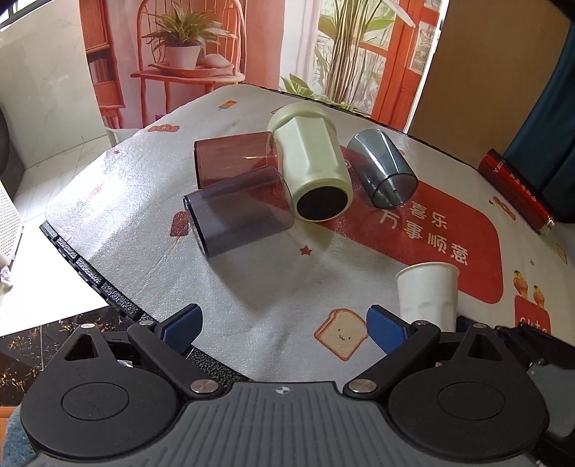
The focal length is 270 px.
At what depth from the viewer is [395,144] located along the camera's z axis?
449 mm

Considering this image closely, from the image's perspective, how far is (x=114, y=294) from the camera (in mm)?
228

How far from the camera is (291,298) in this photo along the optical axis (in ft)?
0.80

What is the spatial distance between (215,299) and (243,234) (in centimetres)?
6.7

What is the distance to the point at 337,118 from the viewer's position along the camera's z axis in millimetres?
479

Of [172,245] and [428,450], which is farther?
[172,245]

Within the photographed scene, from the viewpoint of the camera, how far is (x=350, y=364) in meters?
0.21

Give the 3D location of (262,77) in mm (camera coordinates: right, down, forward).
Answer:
(-66, -489, 683)

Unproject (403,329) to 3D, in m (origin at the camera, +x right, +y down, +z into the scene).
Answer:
(0.051, 0.037, 0.103)

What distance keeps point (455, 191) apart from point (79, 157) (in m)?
1.68

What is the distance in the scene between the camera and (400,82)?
56.7 cm

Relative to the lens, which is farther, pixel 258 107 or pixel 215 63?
pixel 215 63

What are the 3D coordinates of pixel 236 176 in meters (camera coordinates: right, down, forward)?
(-0.045, -0.063, 0.246)

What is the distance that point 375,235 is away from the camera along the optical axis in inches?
11.87

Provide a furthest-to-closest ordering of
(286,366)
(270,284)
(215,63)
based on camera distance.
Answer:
(215,63)
(270,284)
(286,366)

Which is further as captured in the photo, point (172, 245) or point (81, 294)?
point (81, 294)

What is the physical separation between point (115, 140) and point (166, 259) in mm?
1131

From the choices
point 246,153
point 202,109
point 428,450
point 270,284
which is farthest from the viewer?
point 202,109

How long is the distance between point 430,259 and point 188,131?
1.365 ft

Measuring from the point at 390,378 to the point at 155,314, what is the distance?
0.718 ft

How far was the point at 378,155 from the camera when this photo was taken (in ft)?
1.00

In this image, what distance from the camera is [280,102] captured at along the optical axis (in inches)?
19.96

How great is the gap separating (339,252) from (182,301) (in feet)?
0.55
